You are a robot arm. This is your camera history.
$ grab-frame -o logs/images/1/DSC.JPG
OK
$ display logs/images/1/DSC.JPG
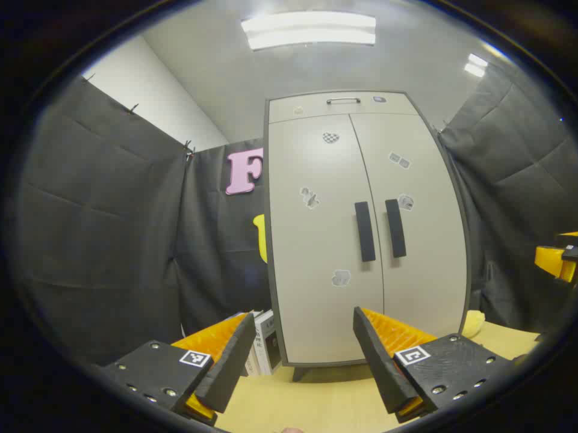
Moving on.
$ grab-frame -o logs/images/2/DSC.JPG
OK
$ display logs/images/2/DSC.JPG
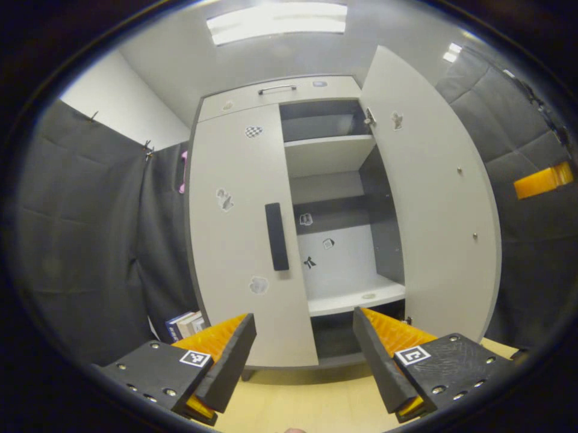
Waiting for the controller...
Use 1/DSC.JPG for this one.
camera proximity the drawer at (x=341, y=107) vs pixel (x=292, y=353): pixel (x=292, y=353)
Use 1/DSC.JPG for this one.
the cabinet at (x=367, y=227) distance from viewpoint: 40.1 centimetres
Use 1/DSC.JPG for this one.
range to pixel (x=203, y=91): 165.4 centimetres
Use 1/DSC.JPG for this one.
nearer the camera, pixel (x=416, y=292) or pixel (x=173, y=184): pixel (x=416, y=292)
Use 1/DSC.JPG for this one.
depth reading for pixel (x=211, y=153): 129.5 centimetres
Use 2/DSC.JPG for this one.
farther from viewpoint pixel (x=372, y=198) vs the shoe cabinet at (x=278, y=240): pixel (x=372, y=198)
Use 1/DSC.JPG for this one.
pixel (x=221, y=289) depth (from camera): 104.4 centimetres
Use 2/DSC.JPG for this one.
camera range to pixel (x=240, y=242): 42.4 centimetres
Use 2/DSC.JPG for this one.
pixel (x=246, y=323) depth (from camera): 12.2 centimetres
